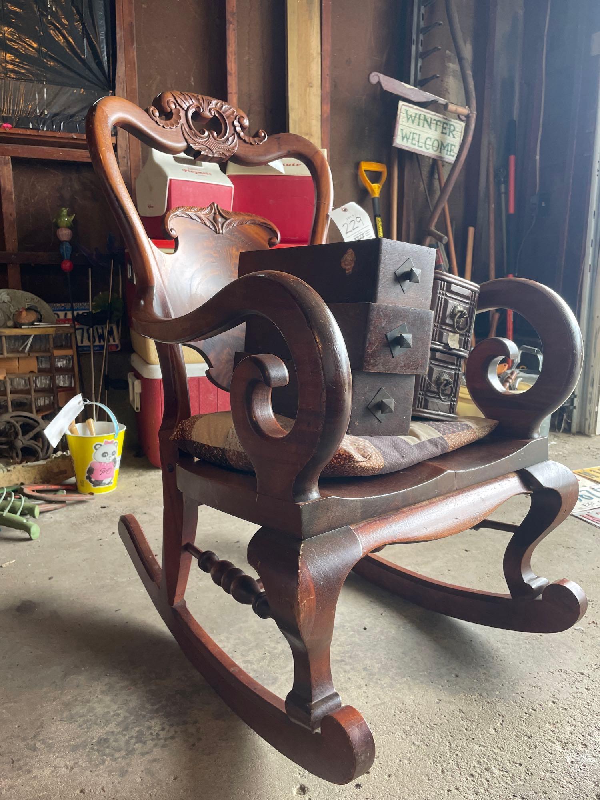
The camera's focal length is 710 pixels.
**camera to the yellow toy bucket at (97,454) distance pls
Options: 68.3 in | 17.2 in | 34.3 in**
68.3 in

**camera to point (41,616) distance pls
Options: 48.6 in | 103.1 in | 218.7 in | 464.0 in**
48.6 in

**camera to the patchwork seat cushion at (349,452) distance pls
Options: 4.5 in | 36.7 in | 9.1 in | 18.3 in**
36.7 in

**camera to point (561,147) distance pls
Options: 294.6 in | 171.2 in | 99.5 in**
99.5 in

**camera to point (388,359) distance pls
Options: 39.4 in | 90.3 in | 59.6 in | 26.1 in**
39.4 in

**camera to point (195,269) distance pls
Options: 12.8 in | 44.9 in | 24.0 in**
44.9 in

